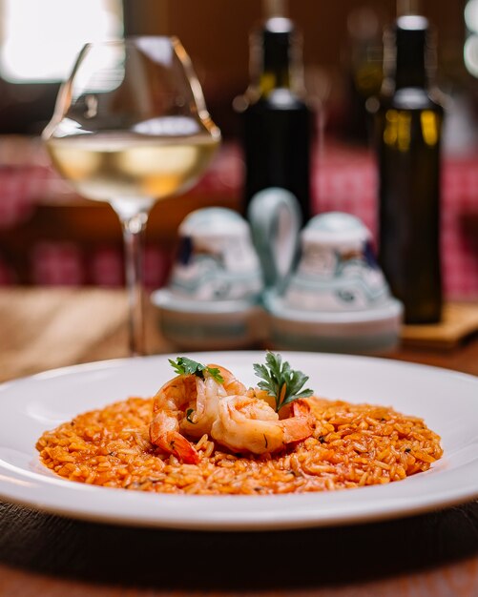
Does the cooked shrimp tail at (259,425) stretch wider than 1.1 centimetres? Write 1 for yes and 0 for no.
1
the glass stem vs the cooked shrimp tail at (259,425), which is further away
The glass stem is more distant.
Width of the dark bottle at (410,170) please.
I'd estimate 4.2 centimetres.
Which of the dark bottle at (410,170) and the parsley garnish at (280,380) is the physically bigger object?
Probably the dark bottle.
Which item takes up more length in the real world, the cooked shrimp tail at (259,425) or the glass stem?
The glass stem is the bigger object.
the wine glass, width
Somewhere near 11.8 centimetres.
Would the shrimp at (189,410) go between two walls 5 centimetres apart? Write 1 for yes and 0 for no.
1
